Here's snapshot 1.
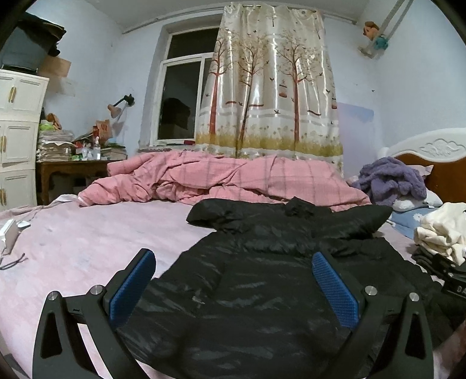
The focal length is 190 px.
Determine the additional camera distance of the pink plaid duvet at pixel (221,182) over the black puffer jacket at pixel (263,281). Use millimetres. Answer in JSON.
{"value_mm": 552}
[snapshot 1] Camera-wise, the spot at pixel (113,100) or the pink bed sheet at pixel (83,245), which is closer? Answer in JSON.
{"value": "pink bed sheet at pixel (83,245)"}
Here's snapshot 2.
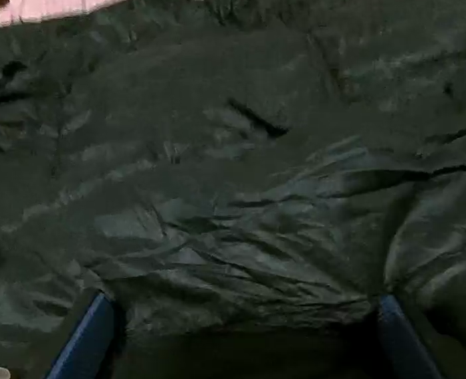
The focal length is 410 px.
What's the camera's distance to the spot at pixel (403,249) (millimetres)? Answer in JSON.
{"value_mm": 125}
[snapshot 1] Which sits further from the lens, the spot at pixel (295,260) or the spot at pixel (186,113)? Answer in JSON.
{"value": "spot at pixel (186,113)"}
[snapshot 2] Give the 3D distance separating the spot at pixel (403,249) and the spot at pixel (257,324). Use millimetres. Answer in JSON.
{"value_mm": 53}
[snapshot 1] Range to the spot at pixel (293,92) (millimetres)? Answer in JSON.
{"value_mm": 1257}
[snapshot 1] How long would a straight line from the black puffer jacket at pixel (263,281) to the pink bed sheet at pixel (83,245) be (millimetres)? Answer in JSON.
{"value_mm": 426}
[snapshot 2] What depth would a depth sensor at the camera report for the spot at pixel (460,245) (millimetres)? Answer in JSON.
{"value_mm": 121}
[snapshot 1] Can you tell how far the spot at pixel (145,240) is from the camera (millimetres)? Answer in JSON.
{"value_mm": 435}
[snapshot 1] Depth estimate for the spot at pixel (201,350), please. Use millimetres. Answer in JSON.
{"value_mm": 125}
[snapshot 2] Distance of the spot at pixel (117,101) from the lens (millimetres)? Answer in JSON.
{"value_mm": 272}
